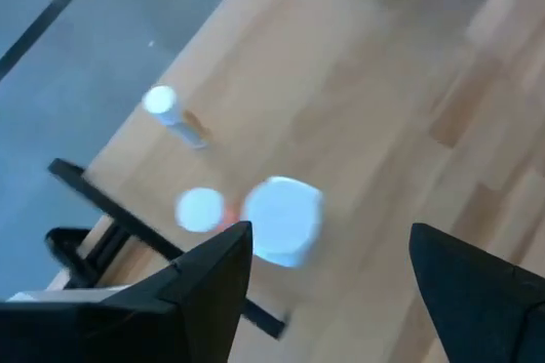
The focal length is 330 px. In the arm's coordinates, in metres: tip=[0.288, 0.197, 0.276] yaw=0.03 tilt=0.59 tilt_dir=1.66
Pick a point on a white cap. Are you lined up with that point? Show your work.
White cap: pixel (199, 205)
Going straight down, the gripper lands at: (327, 255)
Gap right in the picture ~ -0.077 m
Gap up in the picture ~ 0.024 m
Picture right, in the arm's axes = (cos(yaw), sin(yaw)) = (cos(0.03), sin(0.03)) = (1.000, 0.030)
Picture up, in the arm's axes = (-sin(yaw), cos(yaw)) = (-0.030, 1.000)
Move = gap right * picture right + gap up * picture up = -0.077 * (1.000, 0.030) + 0.024 * (-0.030, 1.000) = (-0.078, 0.022) m
New position = tip + move = (0.288, 0.197) + (-0.078, 0.022) = (0.210, 0.219) m
Length of the move = sqrt((-0.078)**2 + 0.022**2) = 0.081 m
Lined up (within 0.02 m)? 0.081 >= 0.02, so no
